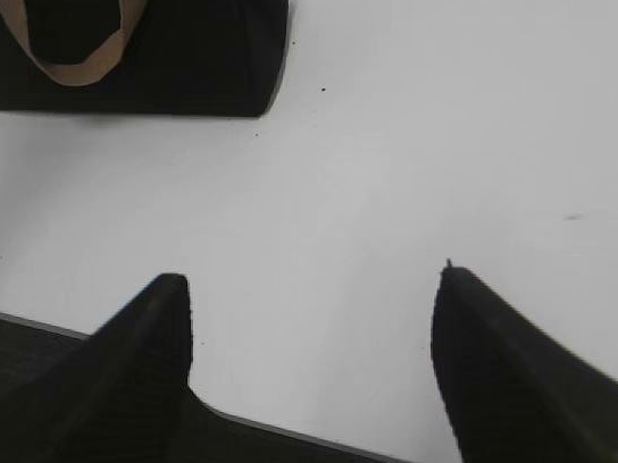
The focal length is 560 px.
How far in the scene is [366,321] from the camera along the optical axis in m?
0.337

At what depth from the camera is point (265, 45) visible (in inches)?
16.67

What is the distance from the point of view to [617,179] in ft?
1.239

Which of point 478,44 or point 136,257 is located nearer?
point 136,257

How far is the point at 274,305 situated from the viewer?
34.9 centimetres

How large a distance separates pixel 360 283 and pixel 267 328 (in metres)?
0.064

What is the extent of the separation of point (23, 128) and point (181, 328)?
419 millimetres

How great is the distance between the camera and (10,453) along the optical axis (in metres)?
0.063

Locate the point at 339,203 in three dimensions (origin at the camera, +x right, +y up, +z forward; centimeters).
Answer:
(2.1, 1.9, 38.8)

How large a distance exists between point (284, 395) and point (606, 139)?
28.9 cm

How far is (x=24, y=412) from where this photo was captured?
0.237ft

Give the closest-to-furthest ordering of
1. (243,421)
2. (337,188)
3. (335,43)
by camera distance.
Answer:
(243,421)
(337,188)
(335,43)

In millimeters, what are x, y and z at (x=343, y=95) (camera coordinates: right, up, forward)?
(28, 110, 447)

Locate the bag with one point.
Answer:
[181,39]

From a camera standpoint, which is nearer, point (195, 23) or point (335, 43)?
point (195, 23)

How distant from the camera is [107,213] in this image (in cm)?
40.5

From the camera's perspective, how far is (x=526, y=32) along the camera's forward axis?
0.471 meters

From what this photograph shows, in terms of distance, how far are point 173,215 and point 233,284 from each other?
0.248 feet
